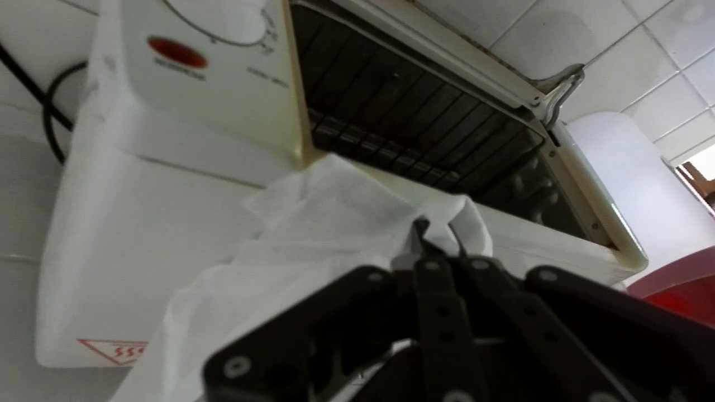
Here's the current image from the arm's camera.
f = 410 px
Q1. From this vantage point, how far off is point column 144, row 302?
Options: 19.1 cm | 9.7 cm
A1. 19.1 cm

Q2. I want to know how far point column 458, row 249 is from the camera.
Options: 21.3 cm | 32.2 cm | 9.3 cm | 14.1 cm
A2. 14.1 cm

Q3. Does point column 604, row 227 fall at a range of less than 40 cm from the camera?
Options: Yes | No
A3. Yes

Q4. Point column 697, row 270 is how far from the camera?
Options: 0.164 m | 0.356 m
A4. 0.356 m

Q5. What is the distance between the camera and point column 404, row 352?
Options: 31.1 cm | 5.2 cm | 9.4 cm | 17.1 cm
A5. 9.4 cm

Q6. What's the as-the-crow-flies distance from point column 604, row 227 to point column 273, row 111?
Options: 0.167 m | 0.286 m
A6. 0.286 m

